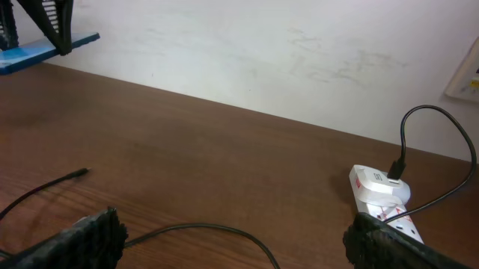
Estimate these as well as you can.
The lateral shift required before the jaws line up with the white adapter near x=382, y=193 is 0.197 meters right.
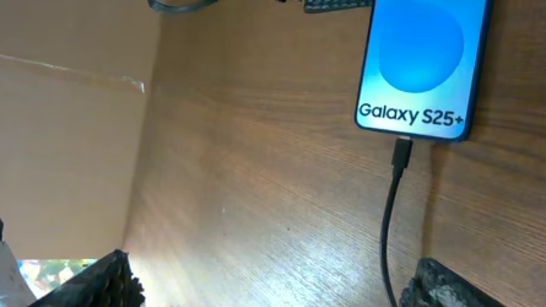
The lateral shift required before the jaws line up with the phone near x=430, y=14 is 0.101 meters right.
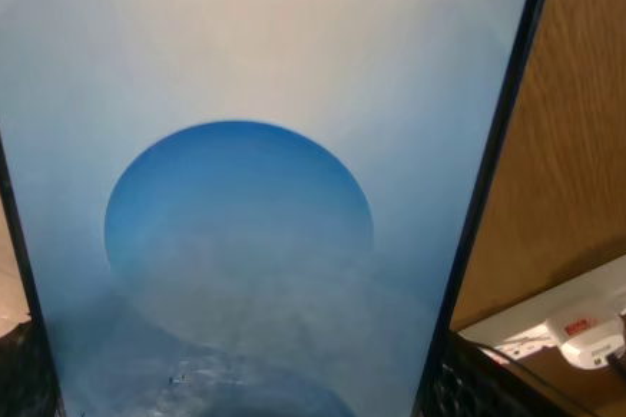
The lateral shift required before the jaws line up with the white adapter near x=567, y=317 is 0.265 meters right.
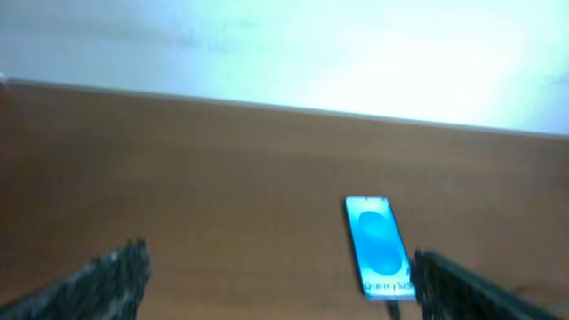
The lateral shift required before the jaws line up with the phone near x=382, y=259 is 0.135 meters right.
